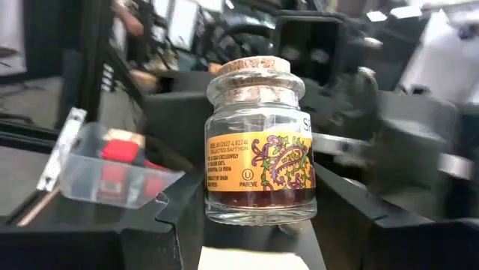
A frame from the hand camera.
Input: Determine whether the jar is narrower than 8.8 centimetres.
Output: yes
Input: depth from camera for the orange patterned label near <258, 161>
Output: About 8.0 centimetres.
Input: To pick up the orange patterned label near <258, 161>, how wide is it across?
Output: 1.9 centimetres wide.
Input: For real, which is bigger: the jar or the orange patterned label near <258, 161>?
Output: The jar is bigger in reality.
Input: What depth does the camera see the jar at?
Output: Around 7.9 centimetres.
